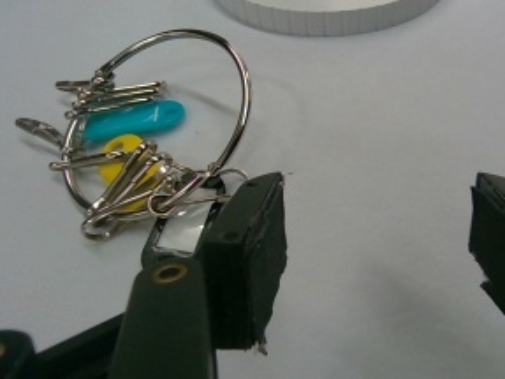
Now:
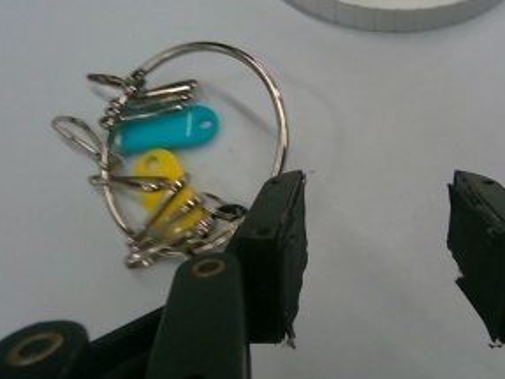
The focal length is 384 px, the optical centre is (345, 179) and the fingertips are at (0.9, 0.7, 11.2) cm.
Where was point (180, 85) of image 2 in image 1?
[147, 83]
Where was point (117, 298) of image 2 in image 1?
[72, 275]
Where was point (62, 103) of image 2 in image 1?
[26, 110]
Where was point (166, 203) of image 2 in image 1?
[128, 167]
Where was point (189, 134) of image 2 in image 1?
[155, 119]
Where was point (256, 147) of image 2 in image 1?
[223, 128]
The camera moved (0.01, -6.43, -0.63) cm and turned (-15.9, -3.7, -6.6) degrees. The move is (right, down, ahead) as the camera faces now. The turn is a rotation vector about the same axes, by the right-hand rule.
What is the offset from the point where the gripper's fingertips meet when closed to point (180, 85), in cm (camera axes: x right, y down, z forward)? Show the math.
Same point in image 1: (147, 83)
Lens distortion: small
Corrected for the turn = (147, 83) rotated by (15.9, 3.7, 6.6) degrees = (175, -61)
Shift in y = -61 − 85 = -146 px
Pixels from centre = -61 − 179 = -240 px
Depth = (focal length × move down − pixels from centre × move ahead) ÷ shift = (384 × (-6.43) − (-240) × (-0.63)) ÷ (-146) = (-2469.12 − 151.2) ÷ (-146) = -2620.32 ÷ (-146) = 17.9 cm
Right of the camera = (x − centre x) × depth ÷ focal length = (180 − 345) × 17.9 ÷ 384 = -7.7 cm
Down from the camera = (y − centre y) × depth ÷ focal length = (85 − 179) × 17.9 ÷ 384 = -4.4 cm
Offset = (right, down, depth) − fingertips = (-7.7, -4.4, 17.9) − (0.9, 0.7, 11.2) = (-8.6, -5.1, 6.7) cm
Between the fingers? no
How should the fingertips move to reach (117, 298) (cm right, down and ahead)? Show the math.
Same point in image 1: (72, 275)
Lens distortion: small
Corrected for the turn = (72, 275) rotated by (15.9, 3.7, 6.6) degrees = (110, 137)
Shift in y = 137 − 298 = -161 px
Pixels from centre = 137 − 179 = -42 px
Depth = (focal length × move down − pixels from centre × move ahead) ÷ shift = (384 × (-6.43) − (-42) × (-0.63)) ÷ (-161) = (-2469.12 − 26.46) ÷ (-161) = -2495.58 ÷ (-161) = 15.5 cm
Right of the camera = (x − centre x) × depth ÷ focal length = (117 − 345) × 15.5 ÷ 384 = -9.2 cm
Down from the camera = (y − centre y) × depth ÷ focal length = (298 − 179) × 15.5 ÷ 384 = 4.8 cm
Offset = (right, down, depth) − fingertips = (-9.2, 4.8, 15.5) − (0.9, 0.7, 11.2) = (-10.1, 4.1, 4.3) cm
Between the fingers? no
